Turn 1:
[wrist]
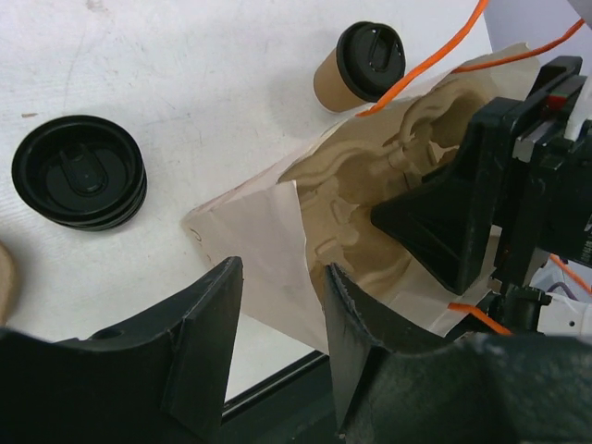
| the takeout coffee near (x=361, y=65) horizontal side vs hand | right |
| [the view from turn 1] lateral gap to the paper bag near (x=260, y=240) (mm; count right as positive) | -14 |
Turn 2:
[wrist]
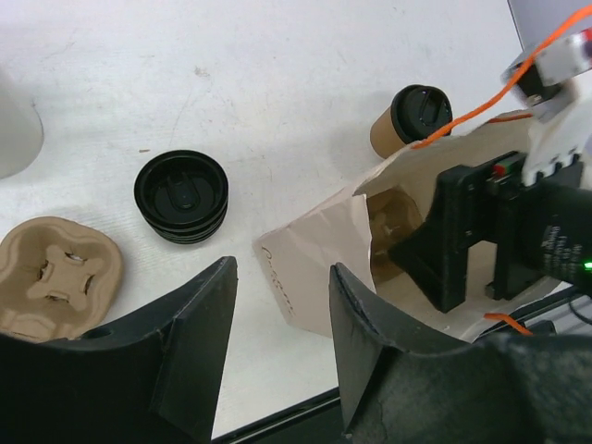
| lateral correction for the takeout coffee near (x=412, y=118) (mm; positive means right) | 145 |
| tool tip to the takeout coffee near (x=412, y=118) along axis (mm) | 303 |
